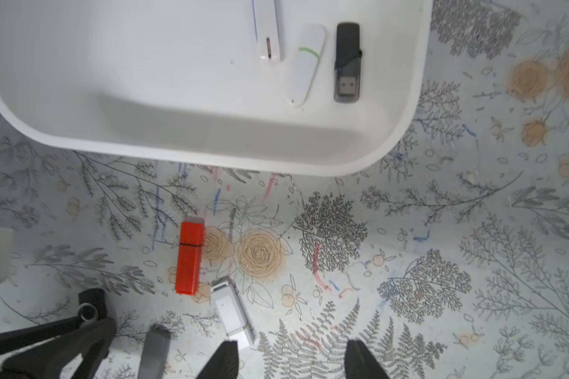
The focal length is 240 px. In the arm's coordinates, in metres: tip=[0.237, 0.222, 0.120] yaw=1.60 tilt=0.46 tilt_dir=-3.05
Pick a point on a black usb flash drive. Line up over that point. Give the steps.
Black usb flash drive: pixel (348, 53)
Where the gripper would land: (296, 279)
Offset right in the picture ~ 0.038 m
Offset up in the picture ~ 0.166 m
Picture right, in the arm's axes = (cos(yaw), sin(yaw)) = (cos(1.60), sin(1.60)) = (-0.029, 1.000)
Picture up, in the arm's axes = (-sin(yaw), cos(yaw)) = (-1.000, -0.029)
Move = offset right * picture right + offset up * picture up = 0.038 * (-0.029, 1.000) + 0.166 * (-1.000, -0.029) = (-0.167, 0.033) m
Target = tip + move = (0.237, 0.222) + (-0.167, 0.033) = (0.070, 0.255) m
Distance to move = sqrt((-0.167)**2 + 0.033**2) = 0.170 m
Already lined up (within 0.02 m)? 0.170 >= 0.02, so no
